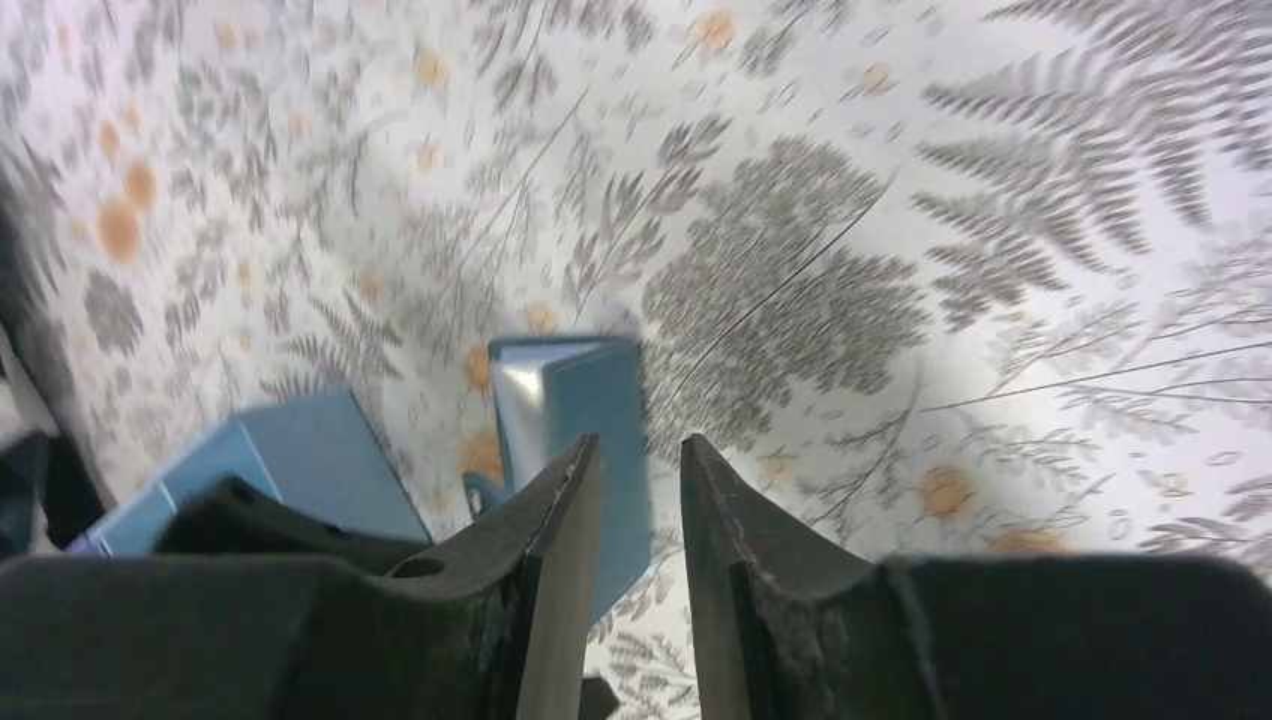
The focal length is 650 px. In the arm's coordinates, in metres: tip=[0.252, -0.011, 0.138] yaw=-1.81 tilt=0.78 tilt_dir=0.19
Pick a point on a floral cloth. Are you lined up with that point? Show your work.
Floral cloth: pixel (903, 203)
Going straight down, the gripper lands at: (767, 356)
Offset right in the picture ≈ 0.051 m
Offset up in the picture ≈ 0.061 m
Picture right, in the arm's axes = (cos(yaw), sin(yaw)) = (cos(-1.81), sin(-1.81)) = (-0.237, -0.972)
Picture up, in the arm's axes = (-sin(yaw), cos(yaw)) = (0.972, -0.237)
Move = offset right · picture right + offset up · picture up = 0.051 · (-0.237, -0.972) + 0.061 · (0.972, -0.237) = (0.047, -0.064) m
Goal = tip + move = (0.252, -0.011) + (0.047, -0.064) = (0.299, -0.075) m
Distance to move = √(0.047² + (-0.064)²) = 0.079 m
Lined up (within 0.02 m)? 0.079 ≥ 0.02, so no
